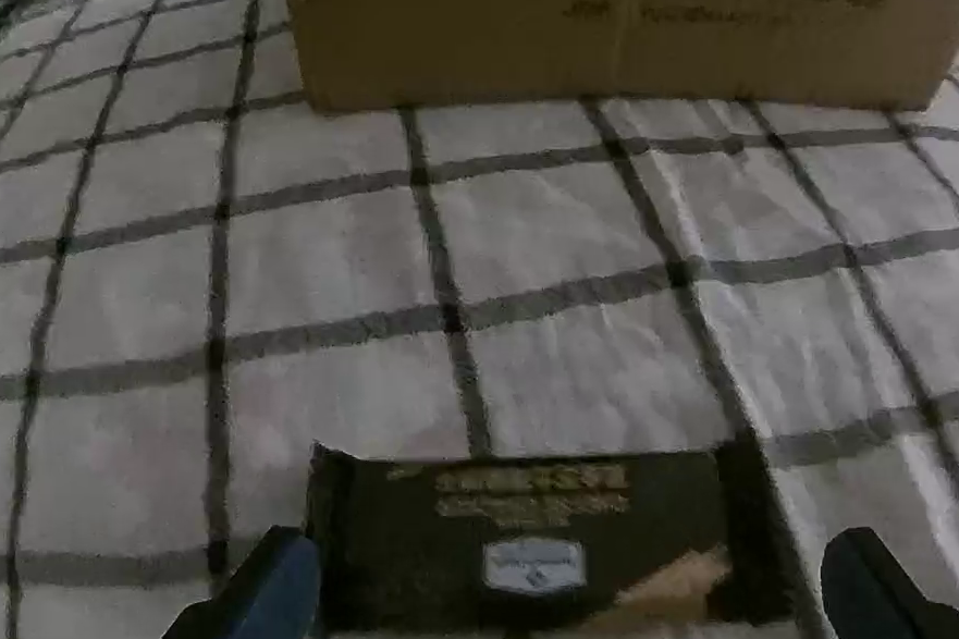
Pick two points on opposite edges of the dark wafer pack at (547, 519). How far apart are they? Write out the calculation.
Physical span ≈ 3.4 cm
Edge pixels: (547, 458), (549, 631)
Span in pixels = √((549 − 547)² + (631 − 458)²) = 173 px
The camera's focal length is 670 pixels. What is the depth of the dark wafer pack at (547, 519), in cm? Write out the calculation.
Depth = focal length × physical span ÷ span in pixels = 670 × 3.4 ÷ 173 = 13.2 cm
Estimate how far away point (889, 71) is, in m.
0.207
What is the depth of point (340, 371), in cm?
14.9
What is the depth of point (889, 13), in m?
0.185
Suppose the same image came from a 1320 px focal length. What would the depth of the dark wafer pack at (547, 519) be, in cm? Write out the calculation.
Depth = focal length × physical span ÷ span in pixels = 1320 × 3.4 ÷ 173 = 25.9 cm
